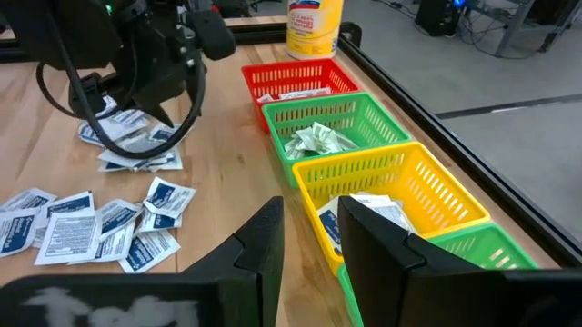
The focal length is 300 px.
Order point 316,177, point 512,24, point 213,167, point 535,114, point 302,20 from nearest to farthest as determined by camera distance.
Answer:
point 316,177
point 213,167
point 302,20
point 535,114
point 512,24

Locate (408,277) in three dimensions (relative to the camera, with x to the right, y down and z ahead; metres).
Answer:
(0.025, 0.025, 0.062)

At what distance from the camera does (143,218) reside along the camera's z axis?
0.297 meters

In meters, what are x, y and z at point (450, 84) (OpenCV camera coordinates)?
(1.324, -0.634, 2.416)

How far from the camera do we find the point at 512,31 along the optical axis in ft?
8.816

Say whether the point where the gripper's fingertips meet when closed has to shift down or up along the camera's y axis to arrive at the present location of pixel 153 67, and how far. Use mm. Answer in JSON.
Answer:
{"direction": "up", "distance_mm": 104}

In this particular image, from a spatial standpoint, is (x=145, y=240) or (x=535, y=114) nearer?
(x=145, y=240)

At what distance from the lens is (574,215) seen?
57.61 inches

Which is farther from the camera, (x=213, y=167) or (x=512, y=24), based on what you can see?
(x=512, y=24)

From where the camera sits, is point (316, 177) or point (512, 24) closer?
point (316, 177)

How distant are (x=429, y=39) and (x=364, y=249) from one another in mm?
3664

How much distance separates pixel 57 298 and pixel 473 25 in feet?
13.657

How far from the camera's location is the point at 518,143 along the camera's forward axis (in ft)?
6.167

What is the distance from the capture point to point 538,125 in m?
2.032

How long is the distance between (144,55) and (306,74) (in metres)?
0.281

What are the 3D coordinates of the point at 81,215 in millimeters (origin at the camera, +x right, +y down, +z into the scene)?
(-207, 54, 290)

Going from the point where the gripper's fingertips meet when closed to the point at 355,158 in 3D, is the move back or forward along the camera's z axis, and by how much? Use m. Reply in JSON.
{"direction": "forward", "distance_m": 0.205}

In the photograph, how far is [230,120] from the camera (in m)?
0.447

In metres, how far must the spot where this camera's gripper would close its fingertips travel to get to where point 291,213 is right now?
0.218

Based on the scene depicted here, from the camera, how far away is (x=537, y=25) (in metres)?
2.883

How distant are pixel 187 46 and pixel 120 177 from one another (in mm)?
174

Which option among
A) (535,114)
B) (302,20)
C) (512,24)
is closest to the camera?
(302,20)

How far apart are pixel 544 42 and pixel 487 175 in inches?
146.90

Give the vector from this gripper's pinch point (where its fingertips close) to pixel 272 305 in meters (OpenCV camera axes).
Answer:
(-0.015, 0.020, -0.032)

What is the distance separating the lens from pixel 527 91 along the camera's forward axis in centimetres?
238.3

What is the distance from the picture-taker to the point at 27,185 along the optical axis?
33.6 centimetres

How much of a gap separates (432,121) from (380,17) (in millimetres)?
3745
